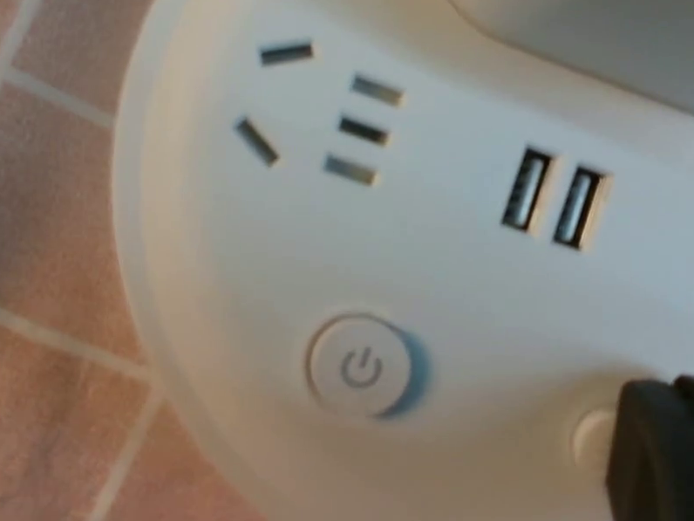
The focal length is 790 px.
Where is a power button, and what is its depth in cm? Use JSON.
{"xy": [359, 364], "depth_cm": 11.5}
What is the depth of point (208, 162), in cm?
11.4
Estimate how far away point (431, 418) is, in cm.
12.0
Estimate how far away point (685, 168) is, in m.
0.123
